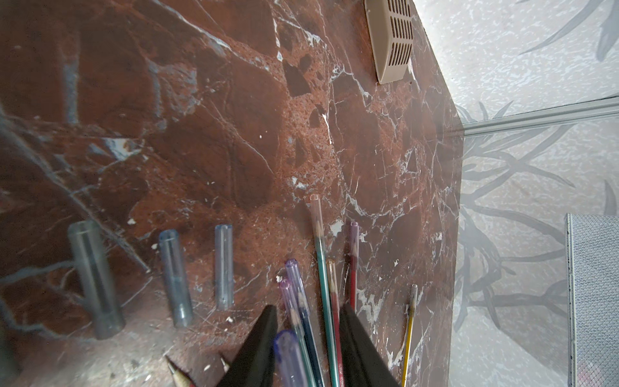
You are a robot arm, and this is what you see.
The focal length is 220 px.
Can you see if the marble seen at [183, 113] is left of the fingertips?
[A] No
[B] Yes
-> B
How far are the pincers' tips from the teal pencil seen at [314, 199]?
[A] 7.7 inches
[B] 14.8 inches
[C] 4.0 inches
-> C
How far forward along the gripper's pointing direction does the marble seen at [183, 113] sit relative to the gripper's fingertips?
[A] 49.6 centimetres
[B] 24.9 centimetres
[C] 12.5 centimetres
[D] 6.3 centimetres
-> D
